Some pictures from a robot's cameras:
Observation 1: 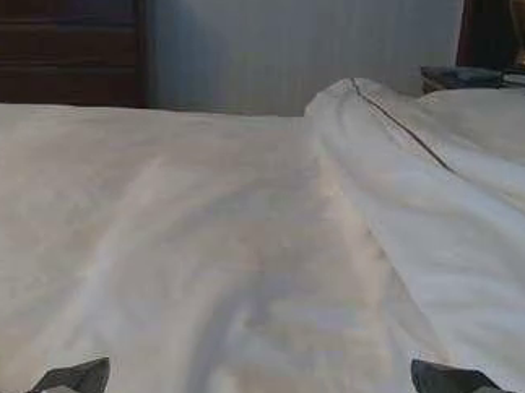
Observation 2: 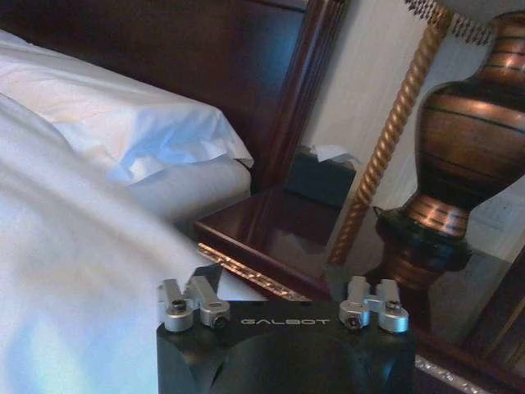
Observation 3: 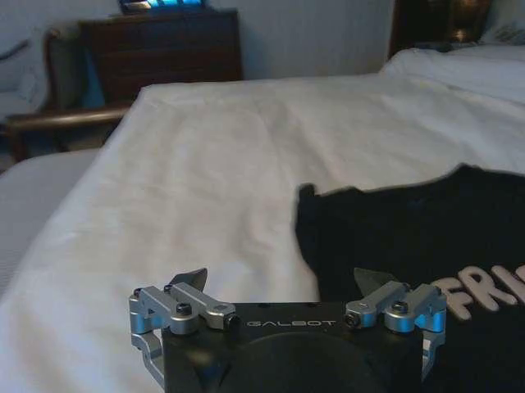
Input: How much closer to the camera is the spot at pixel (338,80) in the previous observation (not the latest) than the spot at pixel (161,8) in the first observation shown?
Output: 2.26 m
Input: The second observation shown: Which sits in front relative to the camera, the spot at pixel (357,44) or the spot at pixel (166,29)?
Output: the spot at pixel (357,44)
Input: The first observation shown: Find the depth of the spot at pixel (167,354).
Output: around 0.49 m
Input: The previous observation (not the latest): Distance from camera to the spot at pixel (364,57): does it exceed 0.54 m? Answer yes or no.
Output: yes
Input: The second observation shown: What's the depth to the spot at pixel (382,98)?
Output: around 0.83 m
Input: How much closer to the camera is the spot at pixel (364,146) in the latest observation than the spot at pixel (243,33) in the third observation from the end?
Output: 2.52 m
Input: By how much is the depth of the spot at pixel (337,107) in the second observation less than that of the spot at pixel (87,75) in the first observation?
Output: 1.86 m
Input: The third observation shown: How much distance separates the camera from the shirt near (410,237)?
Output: around 0.41 m
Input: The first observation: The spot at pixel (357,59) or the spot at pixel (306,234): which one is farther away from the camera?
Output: the spot at pixel (357,59)
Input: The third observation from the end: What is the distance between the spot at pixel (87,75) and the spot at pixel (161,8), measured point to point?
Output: around 0.61 m
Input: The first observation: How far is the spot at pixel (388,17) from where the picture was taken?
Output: around 3.20 m
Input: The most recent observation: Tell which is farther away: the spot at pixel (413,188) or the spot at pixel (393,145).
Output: the spot at pixel (393,145)
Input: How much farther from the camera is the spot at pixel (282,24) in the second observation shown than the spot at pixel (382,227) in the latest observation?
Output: 0.38 m
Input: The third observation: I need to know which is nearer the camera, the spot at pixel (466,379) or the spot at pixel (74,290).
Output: the spot at pixel (466,379)
